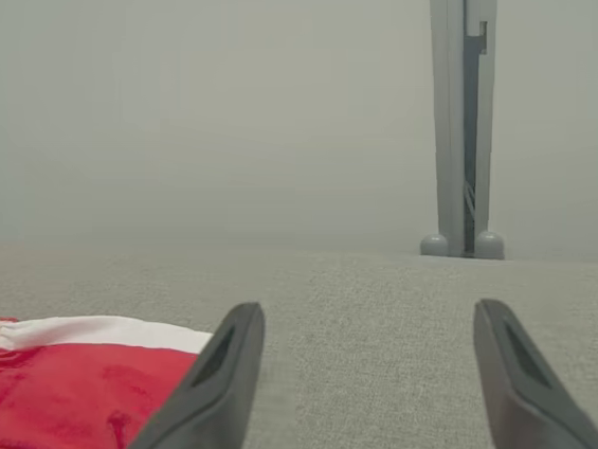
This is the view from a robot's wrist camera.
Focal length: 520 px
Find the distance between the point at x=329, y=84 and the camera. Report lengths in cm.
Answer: 66.9
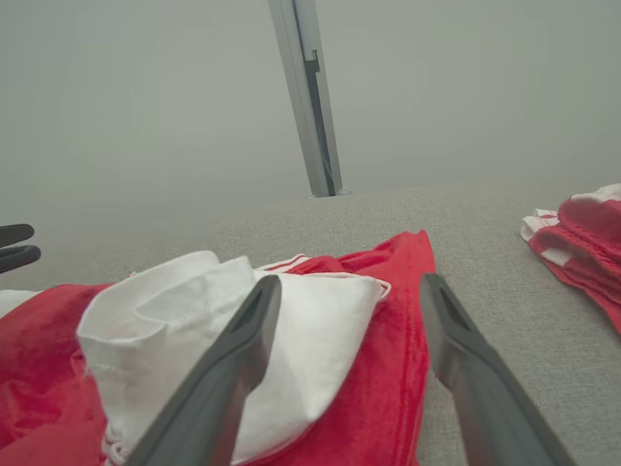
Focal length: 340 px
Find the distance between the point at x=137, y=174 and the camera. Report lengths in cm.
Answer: 76.7
